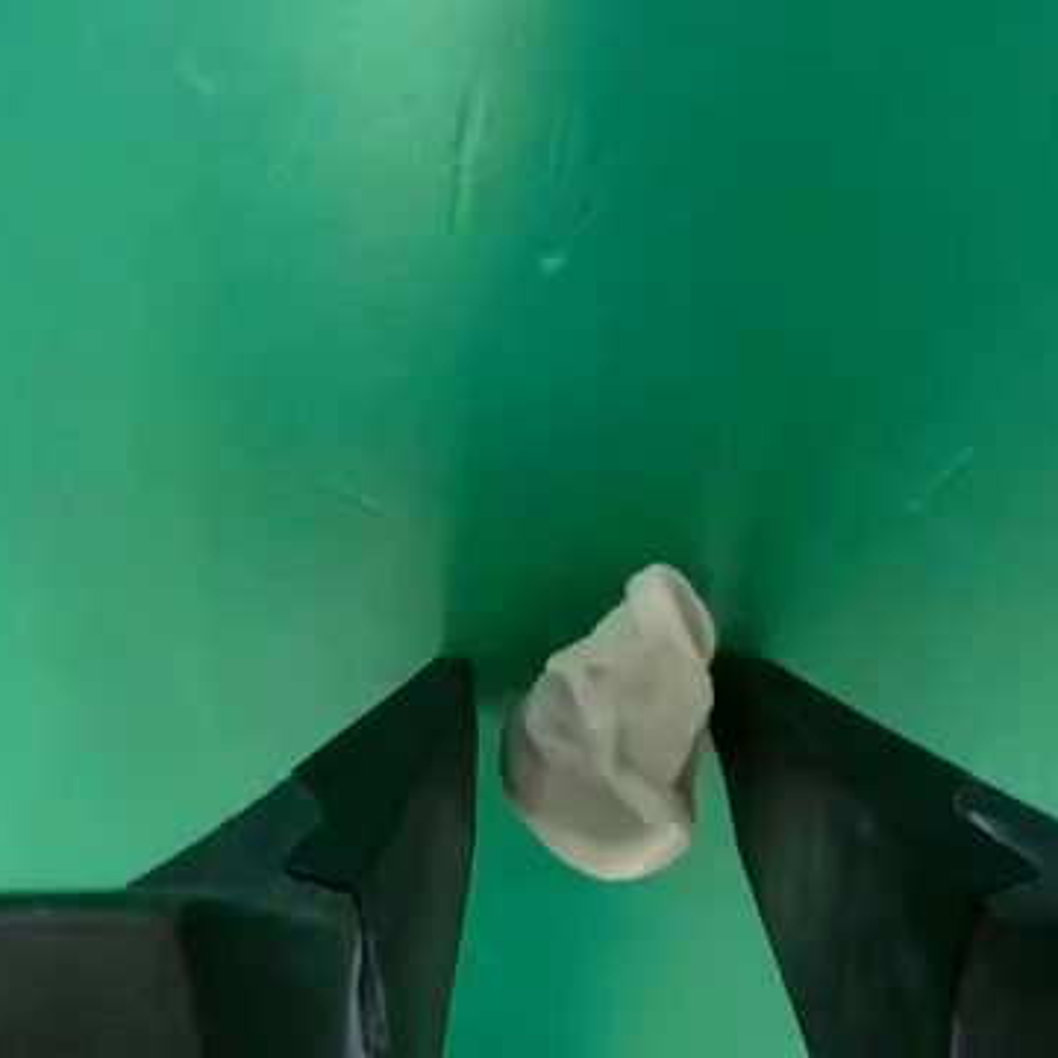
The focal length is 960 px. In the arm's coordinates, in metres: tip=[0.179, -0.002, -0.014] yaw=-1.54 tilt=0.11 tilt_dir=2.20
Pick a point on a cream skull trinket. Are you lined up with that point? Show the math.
Cream skull trinket: pixel (612, 730)
Going straight down, the gripper lands at: (600, 704)
Offset right in the picture ≈ 0.001 m
Offset up in the picture ≈ 0.005 m (as if seen from straight overhead; perspective puts the point's pixel below the landing spot)
Picture right, in the arm's axes = (cos(yaw), sin(yaw)) = (cos(-1.54), sin(-1.54)) = (0.031, -1.000)
Picture up, in the arm's axes = (-sin(yaw), cos(yaw)) = (1.000, 0.031)
Move = offset right * picture right + offset up * picture up = 0.001 * (0.031, -1.000) + 0.005 * (1.000, 0.031) = (0.005, -0.001) m
Goal = tip + move = (0.179, -0.002) + (0.005, -0.001) = (0.184, -0.003) m
Distance to move = sqrt(0.005^2 + (-0.001)^2) = 0.005 m
Lined up (within 0.02 m)? 0.005 < 0.02, so yes
